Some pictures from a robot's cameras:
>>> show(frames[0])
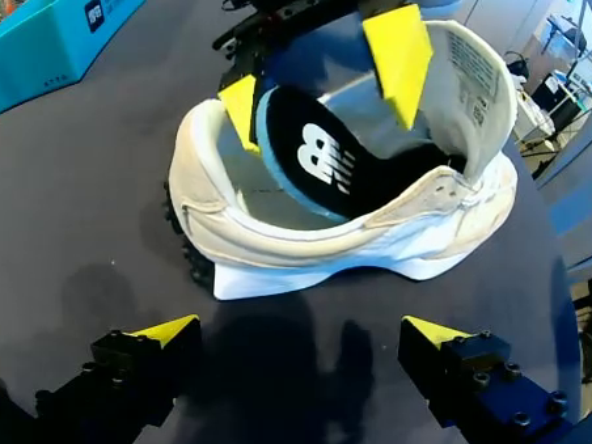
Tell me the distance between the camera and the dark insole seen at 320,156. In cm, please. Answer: roughly 12.1 centimetres
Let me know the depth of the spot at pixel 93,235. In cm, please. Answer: roughly 18.9 centimetres
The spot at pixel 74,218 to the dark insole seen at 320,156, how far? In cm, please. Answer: roughly 22.6 centimetres
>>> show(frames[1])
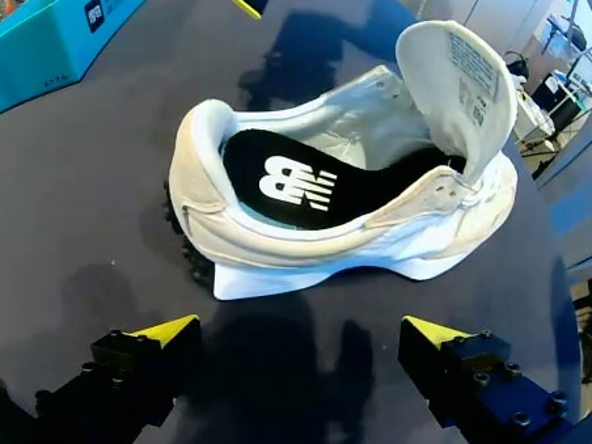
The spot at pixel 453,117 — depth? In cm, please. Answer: roughly 12.7 centimetres
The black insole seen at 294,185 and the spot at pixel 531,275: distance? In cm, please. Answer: roughly 28.0 centimetres
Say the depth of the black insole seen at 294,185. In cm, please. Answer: roughly 14.5 centimetres
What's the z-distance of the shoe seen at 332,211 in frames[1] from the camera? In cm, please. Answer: roughly 15.2 centimetres
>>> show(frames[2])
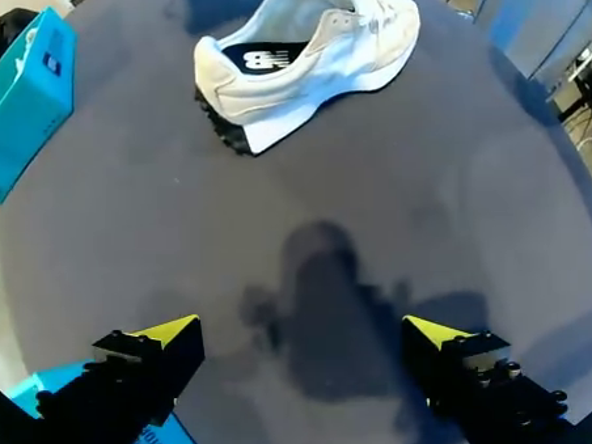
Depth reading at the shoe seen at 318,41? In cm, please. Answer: roughly 18.8 centimetres
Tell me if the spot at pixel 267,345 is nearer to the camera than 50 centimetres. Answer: yes
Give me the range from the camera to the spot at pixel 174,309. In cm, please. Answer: roughly 25.6 centimetres
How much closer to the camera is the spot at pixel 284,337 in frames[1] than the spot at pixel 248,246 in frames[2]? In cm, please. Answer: 8.3 centimetres
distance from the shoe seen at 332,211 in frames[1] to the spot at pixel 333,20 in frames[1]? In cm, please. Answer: roughly 43.4 centimetres
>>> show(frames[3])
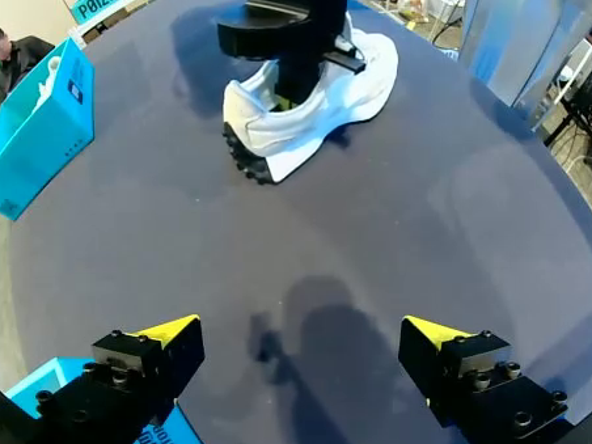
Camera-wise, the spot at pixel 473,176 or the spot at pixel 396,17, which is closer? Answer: the spot at pixel 473,176
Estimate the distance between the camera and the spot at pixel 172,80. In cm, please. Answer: roughly 43.4 centimetres
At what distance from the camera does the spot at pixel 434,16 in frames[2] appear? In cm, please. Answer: roughly 30.0 centimetres
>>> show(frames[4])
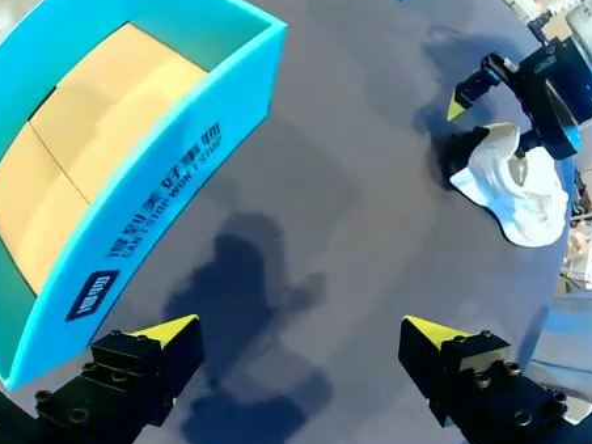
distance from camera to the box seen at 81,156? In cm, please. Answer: roughly 25.3 centimetres
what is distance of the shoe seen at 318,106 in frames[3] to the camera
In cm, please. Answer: roughly 27.0 centimetres
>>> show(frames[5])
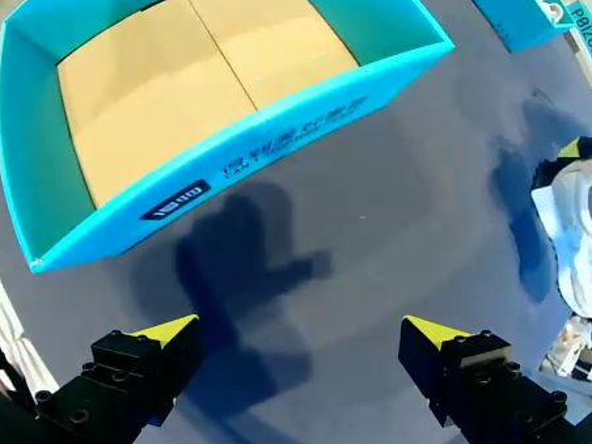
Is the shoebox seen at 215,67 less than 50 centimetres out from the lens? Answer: yes
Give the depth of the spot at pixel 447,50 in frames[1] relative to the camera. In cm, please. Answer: roughly 9.4 centimetres
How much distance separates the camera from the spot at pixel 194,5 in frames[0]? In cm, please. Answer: roughly 39.3 centimetres
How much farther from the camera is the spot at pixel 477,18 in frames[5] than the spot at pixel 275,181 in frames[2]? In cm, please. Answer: 8.7 centimetres
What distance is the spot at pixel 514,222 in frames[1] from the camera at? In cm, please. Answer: roughly 24.6 centimetres
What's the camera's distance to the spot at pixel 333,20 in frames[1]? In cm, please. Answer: roughly 39.7 centimetres
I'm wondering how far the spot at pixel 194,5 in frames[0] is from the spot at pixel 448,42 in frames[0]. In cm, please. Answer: roughly 53.2 centimetres
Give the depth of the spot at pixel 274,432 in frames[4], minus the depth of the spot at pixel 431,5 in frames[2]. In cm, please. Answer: -4.6 centimetres
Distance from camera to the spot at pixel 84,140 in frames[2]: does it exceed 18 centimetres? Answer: yes
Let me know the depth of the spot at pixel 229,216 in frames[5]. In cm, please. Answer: roughly 28.1 centimetres
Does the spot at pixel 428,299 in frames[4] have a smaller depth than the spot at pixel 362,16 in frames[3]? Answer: yes
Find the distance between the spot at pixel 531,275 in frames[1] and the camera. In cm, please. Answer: roughly 21.8 centimetres
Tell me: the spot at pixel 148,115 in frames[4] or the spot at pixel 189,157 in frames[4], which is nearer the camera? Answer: the spot at pixel 189,157 in frames[4]
